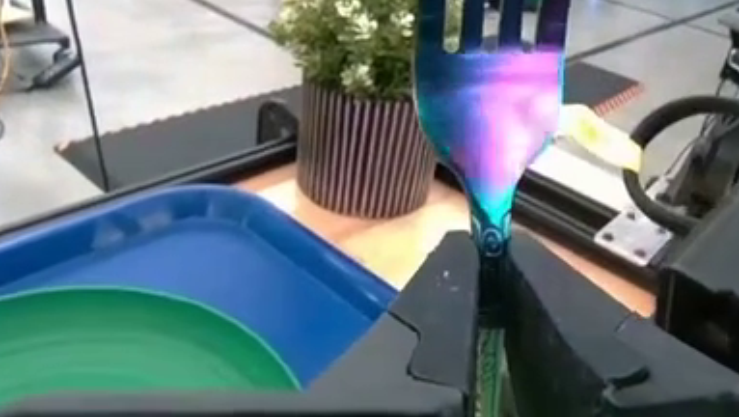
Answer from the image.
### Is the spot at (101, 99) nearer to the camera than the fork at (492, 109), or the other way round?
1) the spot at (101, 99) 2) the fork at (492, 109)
2

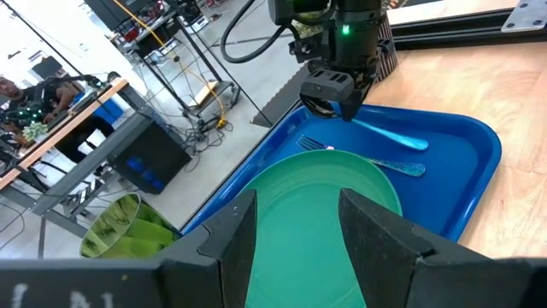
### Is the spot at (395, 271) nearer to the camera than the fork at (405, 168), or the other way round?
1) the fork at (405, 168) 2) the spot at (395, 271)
2

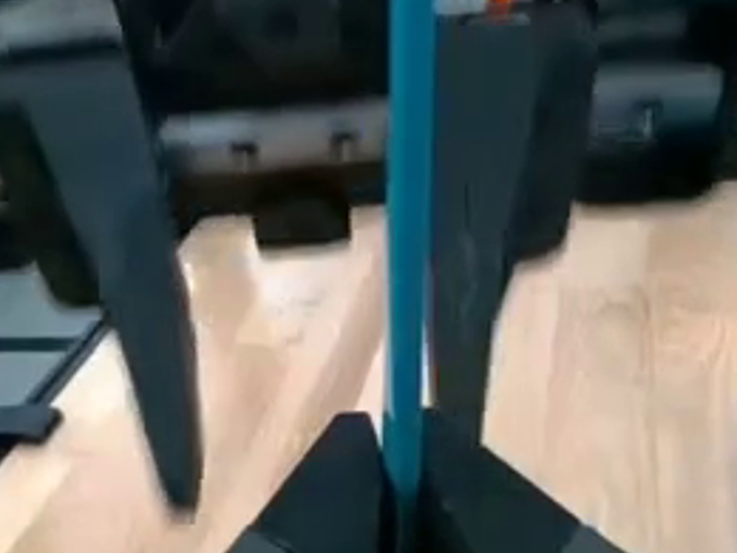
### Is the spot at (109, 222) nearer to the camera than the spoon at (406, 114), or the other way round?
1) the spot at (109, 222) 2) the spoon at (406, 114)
2

